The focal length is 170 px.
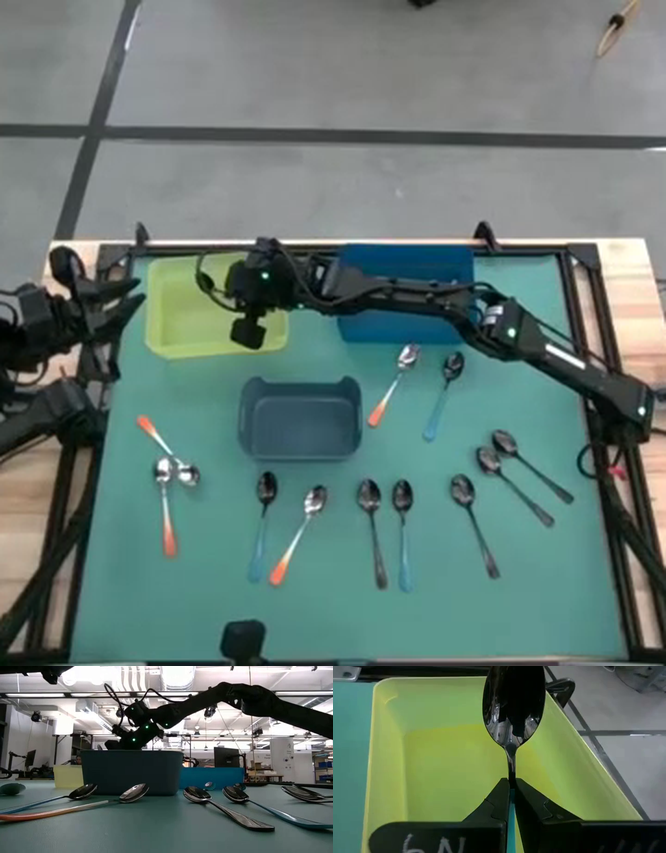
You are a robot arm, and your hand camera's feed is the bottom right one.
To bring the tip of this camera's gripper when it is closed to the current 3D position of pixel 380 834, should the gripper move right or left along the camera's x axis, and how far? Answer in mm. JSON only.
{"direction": "left", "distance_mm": 34}

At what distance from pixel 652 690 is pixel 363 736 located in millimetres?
3359

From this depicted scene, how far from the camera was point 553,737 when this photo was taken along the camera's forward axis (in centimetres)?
22.1

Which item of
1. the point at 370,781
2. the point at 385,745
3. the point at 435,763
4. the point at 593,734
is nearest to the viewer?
the point at 370,781

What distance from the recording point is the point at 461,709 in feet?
0.722

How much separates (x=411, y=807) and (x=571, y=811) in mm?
173

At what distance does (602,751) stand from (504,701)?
166.9cm

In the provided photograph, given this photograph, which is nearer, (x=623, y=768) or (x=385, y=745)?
(x=385, y=745)

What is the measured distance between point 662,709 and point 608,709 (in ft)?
2.888

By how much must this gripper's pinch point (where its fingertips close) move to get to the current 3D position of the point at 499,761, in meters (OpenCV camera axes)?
(-0.009, -0.015, 0.109)

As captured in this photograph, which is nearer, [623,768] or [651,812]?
[651,812]

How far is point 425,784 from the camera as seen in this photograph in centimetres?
18.1

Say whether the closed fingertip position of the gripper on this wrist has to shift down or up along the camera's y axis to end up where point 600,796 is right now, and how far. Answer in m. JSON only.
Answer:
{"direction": "down", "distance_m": 0.022}

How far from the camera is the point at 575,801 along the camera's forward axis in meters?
0.199

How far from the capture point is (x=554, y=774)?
217mm

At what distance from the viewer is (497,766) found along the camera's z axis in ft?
0.697

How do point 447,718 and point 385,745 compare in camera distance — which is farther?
point 447,718

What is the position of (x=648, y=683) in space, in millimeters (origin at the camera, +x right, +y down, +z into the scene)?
(2022, -1009, 2266)

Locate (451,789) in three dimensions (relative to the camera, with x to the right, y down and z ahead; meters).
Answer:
(-0.051, 0.035, 0.183)

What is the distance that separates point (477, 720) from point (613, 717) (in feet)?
6.903

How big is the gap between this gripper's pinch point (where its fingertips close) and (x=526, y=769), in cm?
11.1

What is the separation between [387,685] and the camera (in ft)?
0.545

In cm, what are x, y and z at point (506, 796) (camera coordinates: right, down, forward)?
(0.4, 1.8, 7.9)

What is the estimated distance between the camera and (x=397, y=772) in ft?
0.553

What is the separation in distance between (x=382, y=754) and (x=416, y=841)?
0.134m

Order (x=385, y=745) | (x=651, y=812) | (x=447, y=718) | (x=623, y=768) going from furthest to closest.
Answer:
(x=623, y=768), (x=651, y=812), (x=447, y=718), (x=385, y=745)

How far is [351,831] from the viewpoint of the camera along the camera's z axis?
0.479ft
